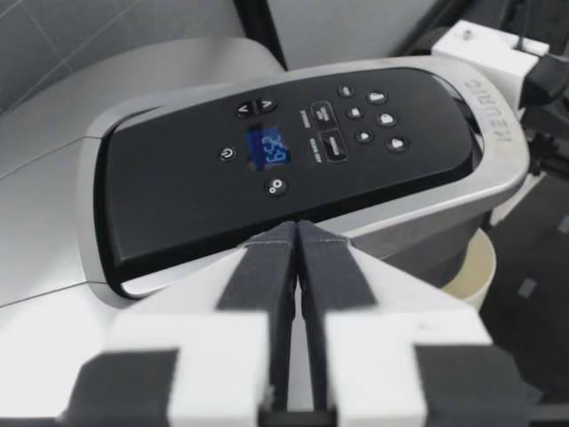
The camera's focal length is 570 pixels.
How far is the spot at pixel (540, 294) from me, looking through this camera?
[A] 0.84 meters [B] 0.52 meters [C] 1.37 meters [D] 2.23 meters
B

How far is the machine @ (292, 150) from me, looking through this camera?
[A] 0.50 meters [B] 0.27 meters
B

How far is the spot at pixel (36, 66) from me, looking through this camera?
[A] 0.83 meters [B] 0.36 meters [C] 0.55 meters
B

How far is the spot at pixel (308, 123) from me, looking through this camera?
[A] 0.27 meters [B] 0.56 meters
A

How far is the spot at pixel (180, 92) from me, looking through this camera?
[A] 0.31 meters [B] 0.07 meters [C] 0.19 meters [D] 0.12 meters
A

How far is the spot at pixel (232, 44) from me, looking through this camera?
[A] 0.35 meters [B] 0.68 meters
A

